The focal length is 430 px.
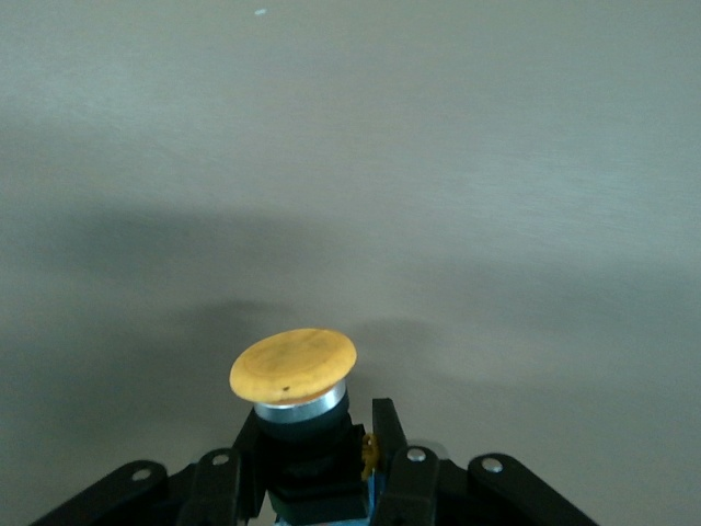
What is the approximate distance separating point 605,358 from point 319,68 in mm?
187

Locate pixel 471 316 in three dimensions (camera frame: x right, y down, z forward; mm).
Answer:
(55, 24, 198)

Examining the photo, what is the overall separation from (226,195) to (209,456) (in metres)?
0.113

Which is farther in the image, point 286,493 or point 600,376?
point 600,376

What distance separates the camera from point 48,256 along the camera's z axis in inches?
7.80

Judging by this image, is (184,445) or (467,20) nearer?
(467,20)

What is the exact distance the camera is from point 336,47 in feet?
0.596

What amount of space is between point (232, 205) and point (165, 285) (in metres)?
0.049

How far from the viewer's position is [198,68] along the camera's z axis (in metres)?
0.184

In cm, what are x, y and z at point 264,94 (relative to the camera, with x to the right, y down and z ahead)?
(-3.9, -7.4, 18.4)

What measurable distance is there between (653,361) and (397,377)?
0.400 ft

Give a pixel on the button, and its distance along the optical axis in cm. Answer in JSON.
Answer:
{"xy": [295, 377], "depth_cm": 12.5}

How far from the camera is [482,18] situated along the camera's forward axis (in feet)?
0.594

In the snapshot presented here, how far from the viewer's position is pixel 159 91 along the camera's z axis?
0.185m

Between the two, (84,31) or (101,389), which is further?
(101,389)

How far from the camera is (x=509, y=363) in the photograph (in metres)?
0.200

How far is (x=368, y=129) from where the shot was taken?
0.615ft

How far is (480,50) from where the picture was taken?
183 mm
